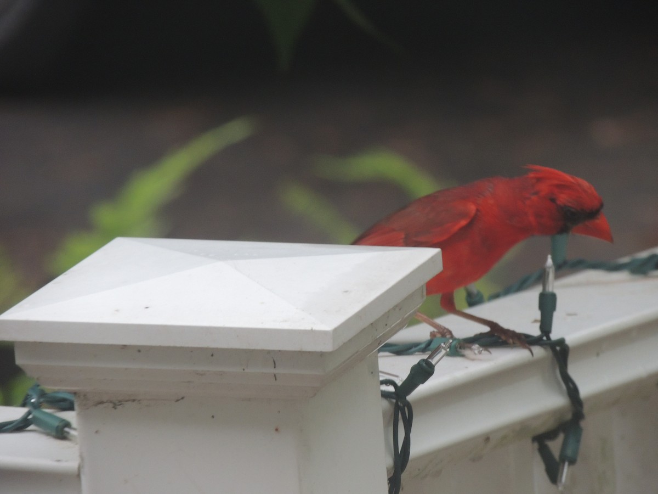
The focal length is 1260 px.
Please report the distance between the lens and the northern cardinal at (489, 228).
around 672 millimetres
